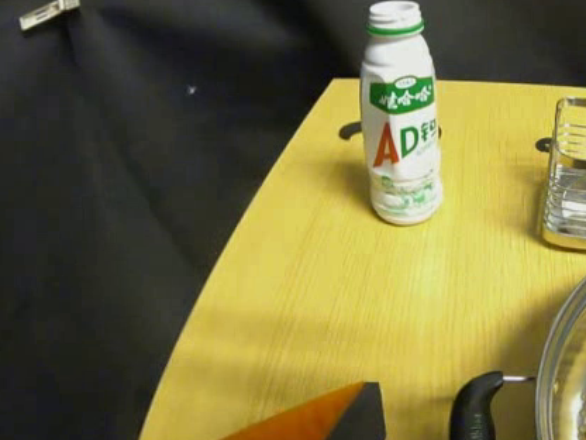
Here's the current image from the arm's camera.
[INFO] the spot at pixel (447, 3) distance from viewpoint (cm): 54.4
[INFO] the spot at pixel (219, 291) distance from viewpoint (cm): 35.2
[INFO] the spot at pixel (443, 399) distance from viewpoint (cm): 24.9
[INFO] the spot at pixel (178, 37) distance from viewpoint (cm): 62.6
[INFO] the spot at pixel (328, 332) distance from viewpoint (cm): 30.7
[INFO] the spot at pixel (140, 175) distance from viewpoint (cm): 70.8
